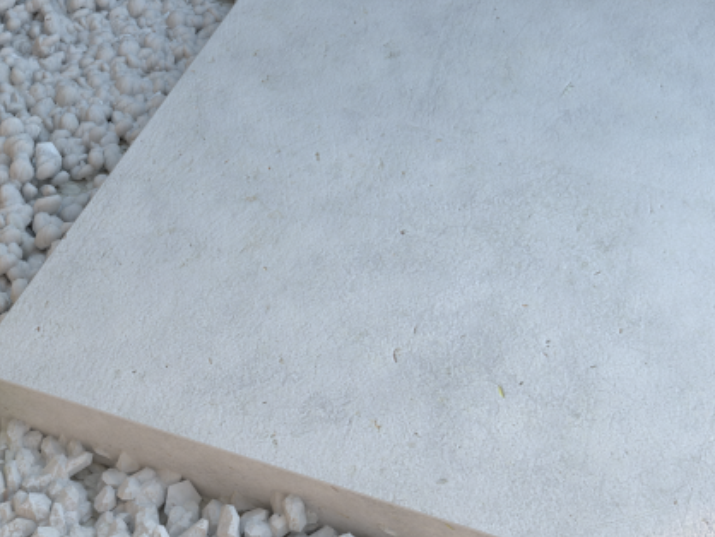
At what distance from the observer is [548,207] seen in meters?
2.41

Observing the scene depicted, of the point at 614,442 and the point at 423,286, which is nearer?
the point at 614,442

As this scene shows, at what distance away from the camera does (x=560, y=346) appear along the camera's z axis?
2179mm

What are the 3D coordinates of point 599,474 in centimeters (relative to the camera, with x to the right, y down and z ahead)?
(32, 27, 201)

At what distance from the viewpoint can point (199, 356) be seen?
212cm

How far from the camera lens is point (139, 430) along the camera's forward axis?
2024 millimetres

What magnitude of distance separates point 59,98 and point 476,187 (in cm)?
77

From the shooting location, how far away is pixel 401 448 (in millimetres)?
2016

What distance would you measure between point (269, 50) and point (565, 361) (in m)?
0.85

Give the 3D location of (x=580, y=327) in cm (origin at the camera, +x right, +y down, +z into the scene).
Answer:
(32, 9, 221)

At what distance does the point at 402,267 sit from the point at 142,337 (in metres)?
0.41

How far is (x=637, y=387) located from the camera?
2.13m

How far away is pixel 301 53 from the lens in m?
2.67

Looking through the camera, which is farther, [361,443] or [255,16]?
[255,16]

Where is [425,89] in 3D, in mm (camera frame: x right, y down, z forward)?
(113, -302, 2615)

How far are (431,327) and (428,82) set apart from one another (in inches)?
23.4

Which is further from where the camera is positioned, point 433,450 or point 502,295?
point 502,295

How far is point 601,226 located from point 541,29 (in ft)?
1.75

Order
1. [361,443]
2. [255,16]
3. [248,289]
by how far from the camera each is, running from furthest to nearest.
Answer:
1. [255,16]
2. [248,289]
3. [361,443]

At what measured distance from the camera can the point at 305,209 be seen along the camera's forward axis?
2.36 meters

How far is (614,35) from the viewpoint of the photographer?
2.77 metres

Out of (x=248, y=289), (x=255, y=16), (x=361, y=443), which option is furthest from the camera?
(x=255, y=16)

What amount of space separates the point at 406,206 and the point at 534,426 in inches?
18.8
